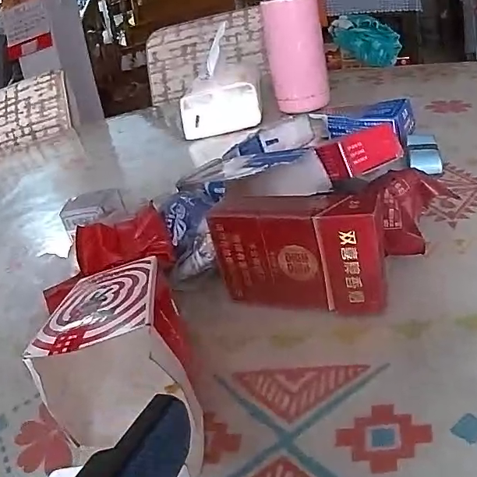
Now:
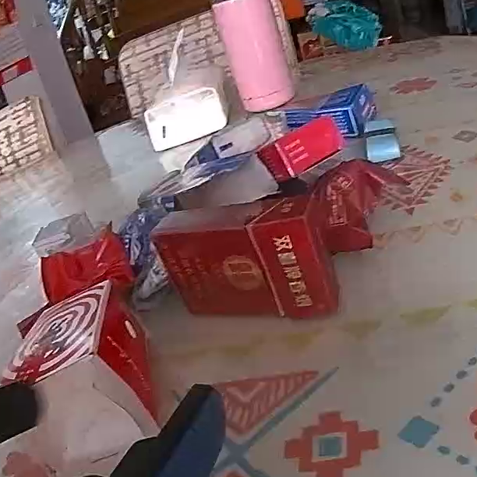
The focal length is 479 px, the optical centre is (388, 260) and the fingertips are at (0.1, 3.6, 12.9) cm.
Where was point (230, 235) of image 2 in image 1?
[293, 224]
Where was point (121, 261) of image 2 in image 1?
[163, 240]
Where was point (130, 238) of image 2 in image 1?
[174, 218]
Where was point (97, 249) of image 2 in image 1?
[136, 226]
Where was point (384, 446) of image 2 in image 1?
[437, 439]
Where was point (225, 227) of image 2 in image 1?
[289, 216]
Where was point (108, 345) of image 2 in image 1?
[161, 319]
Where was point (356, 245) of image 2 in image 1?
[407, 250]
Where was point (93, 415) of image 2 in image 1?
[127, 391]
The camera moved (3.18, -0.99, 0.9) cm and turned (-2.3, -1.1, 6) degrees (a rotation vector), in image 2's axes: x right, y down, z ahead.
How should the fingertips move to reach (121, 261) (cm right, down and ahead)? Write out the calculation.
Match in image 1: (163, 240)
Lens distortion: too large to triangulate
Depth by eye ≈ 26.1 cm
Right of the camera ≈ -16.4 cm
Down from the camera ≈ 0.1 cm
From the fingertips = (right, down, depth) - fingertips = (-16.4, 0.1, 26.1) - (0.1, 3.6, 12.9) = (-16.5, -3.5, 13.2) cm
Between the fingers? no
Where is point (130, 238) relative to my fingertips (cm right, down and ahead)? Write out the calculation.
Match in image 1: (174, 218)
Lens distortion: too large to triangulate
Depth by eye ≈ 27.3 cm
Right of the camera ≈ -16.4 cm
Down from the camera ≈ -1.4 cm
From the fingertips = (right, down, depth) - fingertips = (-16.4, -1.4, 27.3) - (0.1, 3.6, 12.9) = (-16.5, -5.0, 14.4) cm
Between the fingers? no
